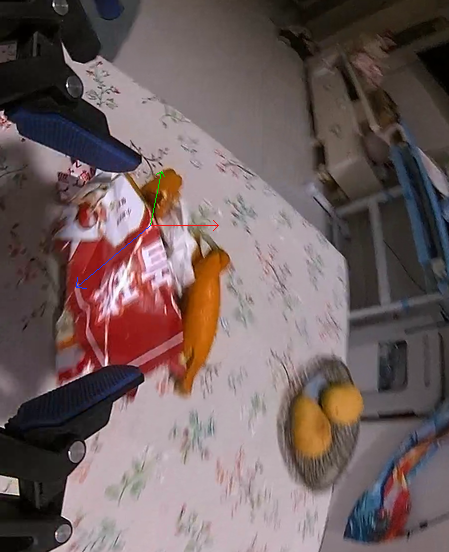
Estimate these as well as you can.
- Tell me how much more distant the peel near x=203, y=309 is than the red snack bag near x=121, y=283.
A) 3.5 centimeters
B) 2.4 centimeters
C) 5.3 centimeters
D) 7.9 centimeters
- A
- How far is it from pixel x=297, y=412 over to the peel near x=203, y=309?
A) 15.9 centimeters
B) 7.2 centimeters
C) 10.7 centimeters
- A
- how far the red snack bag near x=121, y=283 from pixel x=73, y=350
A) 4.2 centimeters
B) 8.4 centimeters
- A
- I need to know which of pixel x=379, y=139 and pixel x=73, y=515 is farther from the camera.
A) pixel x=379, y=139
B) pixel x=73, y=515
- A
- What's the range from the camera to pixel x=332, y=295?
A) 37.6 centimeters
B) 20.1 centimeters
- A
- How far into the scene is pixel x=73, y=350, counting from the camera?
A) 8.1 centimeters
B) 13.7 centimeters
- B
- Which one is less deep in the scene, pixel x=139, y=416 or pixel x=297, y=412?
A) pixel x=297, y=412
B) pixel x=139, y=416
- B
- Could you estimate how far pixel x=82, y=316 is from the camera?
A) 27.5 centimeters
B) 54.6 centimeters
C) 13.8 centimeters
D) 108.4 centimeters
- C
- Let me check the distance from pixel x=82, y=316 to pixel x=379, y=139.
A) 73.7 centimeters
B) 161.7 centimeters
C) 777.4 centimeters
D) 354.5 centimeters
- B
